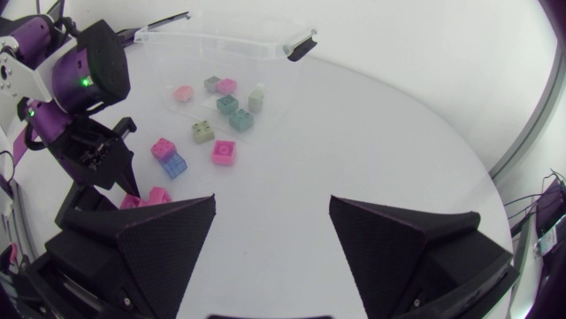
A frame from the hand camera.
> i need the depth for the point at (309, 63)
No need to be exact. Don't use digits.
fifty-nine centimetres
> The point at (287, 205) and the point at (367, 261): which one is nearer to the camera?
the point at (367, 261)
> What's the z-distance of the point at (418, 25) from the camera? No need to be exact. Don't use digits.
thirty-nine centimetres
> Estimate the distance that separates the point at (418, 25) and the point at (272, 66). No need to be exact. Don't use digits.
fifty-three centimetres
